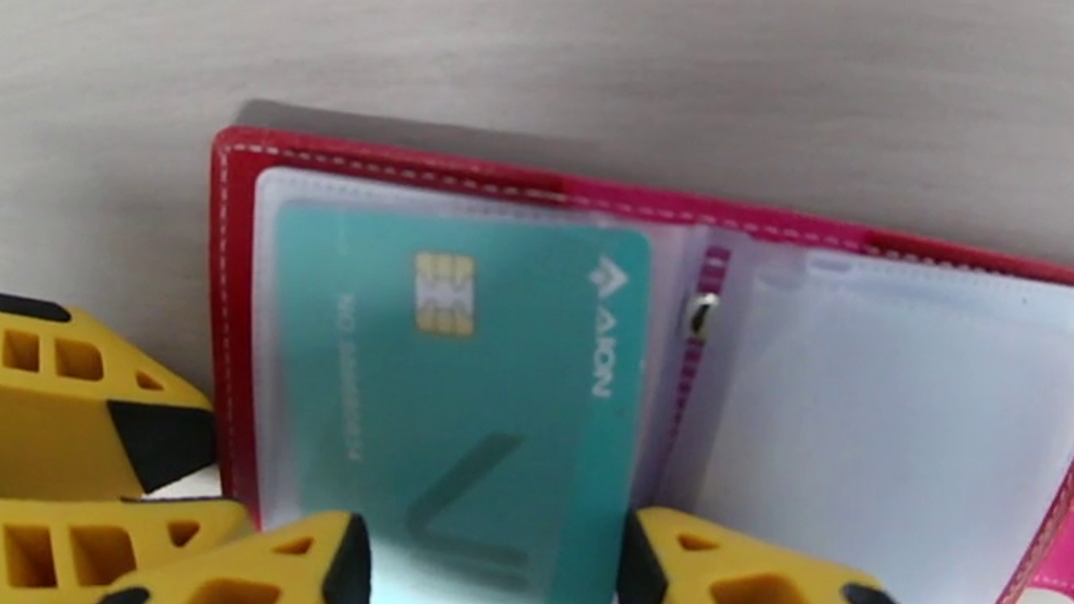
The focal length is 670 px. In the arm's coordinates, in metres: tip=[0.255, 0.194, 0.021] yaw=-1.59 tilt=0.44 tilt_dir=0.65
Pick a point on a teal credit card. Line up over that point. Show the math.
Teal credit card: at (461, 387)
Spot straight below the gripper: (518, 545)
Offset right in the image ≈ -0.007 m
Offset up in the image ≈ 0.026 m
Image right, in the arm's axes = (cos(yaw), sin(yaw)) = (cos(-1.59), sin(-1.59)) = (-0.019, -1.000)
Image up, in the arm's axes = (-sin(yaw), cos(yaw)) = (1.000, -0.019)
Move = offset right · image right + offset up · image up = -0.007 · (-0.019, -1.000) + 0.026 · (1.000, -0.019) = (0.026, 0.007) m
New position = tip + move = (0.255, 0.194) + (0.026, 0.007) = (0.281, 0.201) m
Distance to move = √(0.026² + 0.007²) = 0.027 m
Lined up already (within 0.02 m)? 0.027 ≥ 0.02, so no
